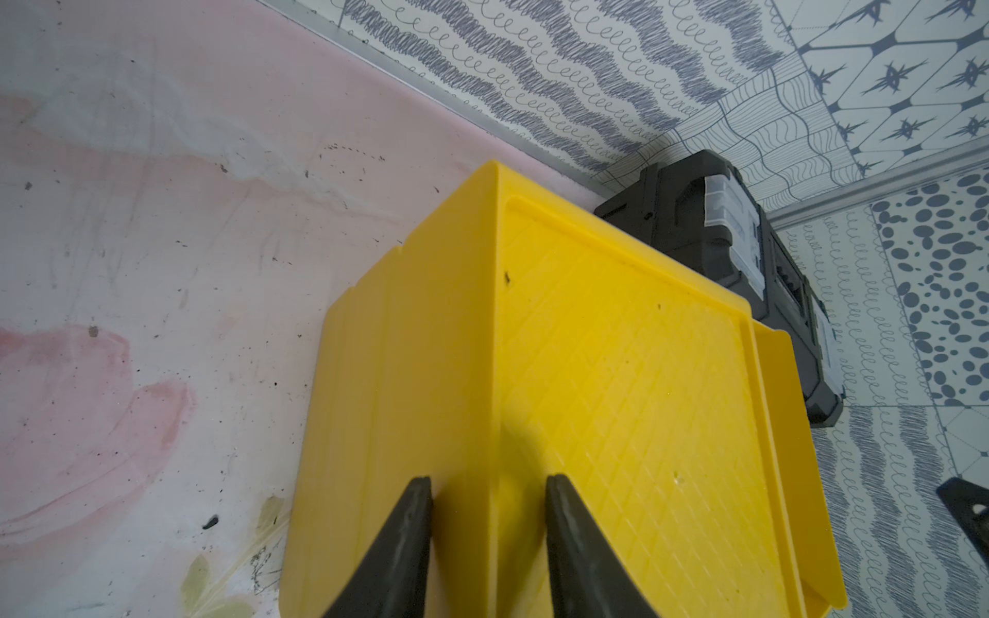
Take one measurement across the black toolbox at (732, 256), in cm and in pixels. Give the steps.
Real size ≈ 39.8 cm
Edge pixels: (643, 169), (837, 359)
Size in the image = √((837 − 643)² + (359 − 169)²) = 272 px
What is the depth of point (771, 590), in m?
0.140
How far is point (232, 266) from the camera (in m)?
0.248
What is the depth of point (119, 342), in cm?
20.7
